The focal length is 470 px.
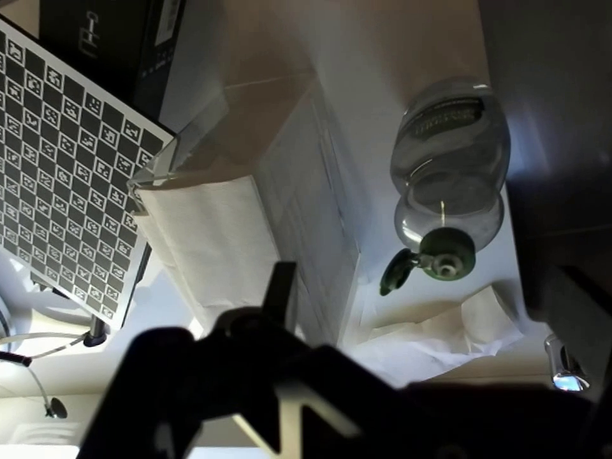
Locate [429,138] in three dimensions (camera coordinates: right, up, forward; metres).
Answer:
(0.086, 0.064, 0.322)

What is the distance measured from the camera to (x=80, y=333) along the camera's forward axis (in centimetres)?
77.2

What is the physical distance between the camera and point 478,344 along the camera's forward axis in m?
0.531

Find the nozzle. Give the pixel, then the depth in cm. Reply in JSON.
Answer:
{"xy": [447, 265], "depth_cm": 24.1}

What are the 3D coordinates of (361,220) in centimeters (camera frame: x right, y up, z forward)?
(6.1, 0.9, 51.4)

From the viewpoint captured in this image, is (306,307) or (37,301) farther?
(37,301)

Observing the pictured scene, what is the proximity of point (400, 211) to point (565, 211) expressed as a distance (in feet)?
1.505

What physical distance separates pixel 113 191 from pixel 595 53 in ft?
1.738

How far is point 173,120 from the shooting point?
496mm

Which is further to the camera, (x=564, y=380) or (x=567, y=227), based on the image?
(x=567, y=227)

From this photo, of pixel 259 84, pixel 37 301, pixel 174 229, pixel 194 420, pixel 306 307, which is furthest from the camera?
pixel 37 301

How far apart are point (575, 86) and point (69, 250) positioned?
0.604 m

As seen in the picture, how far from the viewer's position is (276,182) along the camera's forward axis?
337 mm

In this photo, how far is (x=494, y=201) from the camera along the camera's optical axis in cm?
27.7

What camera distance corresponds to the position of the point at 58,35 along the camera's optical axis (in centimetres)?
40.0

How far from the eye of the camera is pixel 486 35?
0.381 meters

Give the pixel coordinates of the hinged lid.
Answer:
(396, 273)

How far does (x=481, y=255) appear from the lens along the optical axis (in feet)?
1.664

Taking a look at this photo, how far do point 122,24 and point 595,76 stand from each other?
1.629 ft
